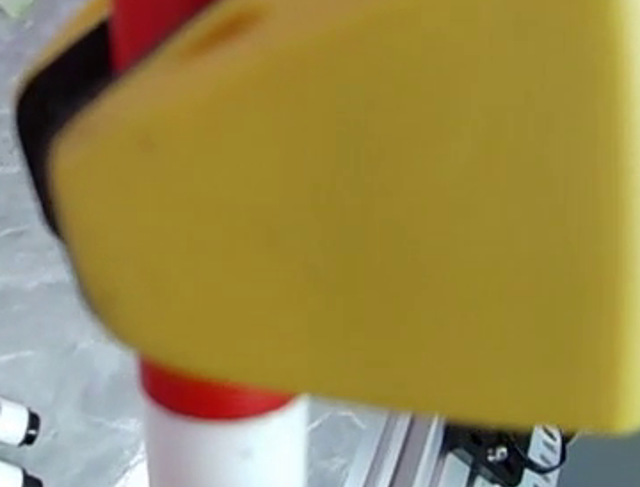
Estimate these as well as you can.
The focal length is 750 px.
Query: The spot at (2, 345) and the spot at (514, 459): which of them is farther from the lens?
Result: spot at (514, 459)
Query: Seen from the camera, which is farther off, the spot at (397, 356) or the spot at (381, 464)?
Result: spot at (381, 464)
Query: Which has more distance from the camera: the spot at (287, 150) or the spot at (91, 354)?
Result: spot at (91, 354)
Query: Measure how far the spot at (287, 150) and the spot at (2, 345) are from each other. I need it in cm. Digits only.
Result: 25
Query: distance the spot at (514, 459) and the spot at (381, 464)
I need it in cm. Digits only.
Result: 10
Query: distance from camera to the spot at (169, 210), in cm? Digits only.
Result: 4
